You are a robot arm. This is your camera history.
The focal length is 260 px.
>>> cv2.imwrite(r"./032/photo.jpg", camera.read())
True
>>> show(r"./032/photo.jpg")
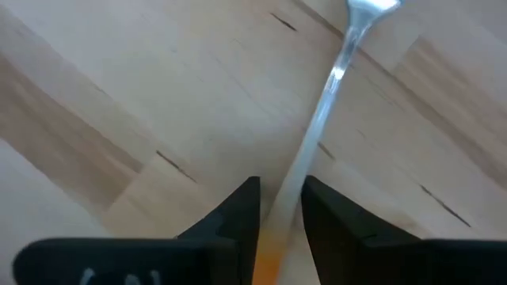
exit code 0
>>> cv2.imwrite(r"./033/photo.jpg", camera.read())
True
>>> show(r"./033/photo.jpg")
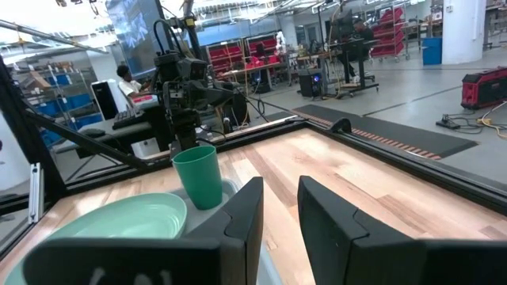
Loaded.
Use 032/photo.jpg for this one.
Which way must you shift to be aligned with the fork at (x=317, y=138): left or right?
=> Right
